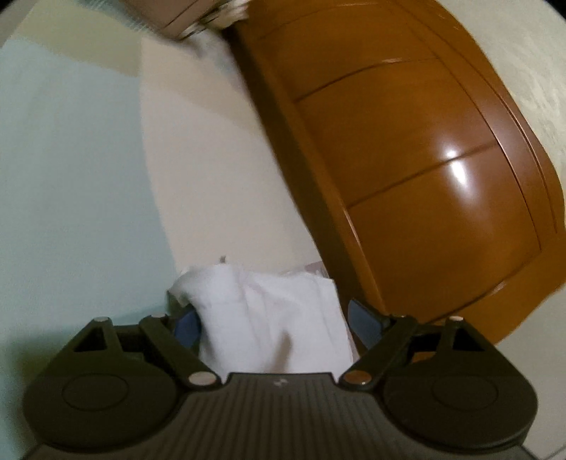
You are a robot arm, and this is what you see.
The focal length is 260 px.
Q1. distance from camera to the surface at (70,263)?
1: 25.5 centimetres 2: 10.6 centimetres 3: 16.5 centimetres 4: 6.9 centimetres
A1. 2

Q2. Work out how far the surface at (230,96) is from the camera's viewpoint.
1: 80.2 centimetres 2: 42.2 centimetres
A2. 2

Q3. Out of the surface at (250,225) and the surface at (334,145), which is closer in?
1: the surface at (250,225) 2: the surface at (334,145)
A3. 1

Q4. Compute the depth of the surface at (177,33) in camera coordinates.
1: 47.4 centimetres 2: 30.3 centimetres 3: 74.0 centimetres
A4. 2

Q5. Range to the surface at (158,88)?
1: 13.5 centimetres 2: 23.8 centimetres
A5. 2

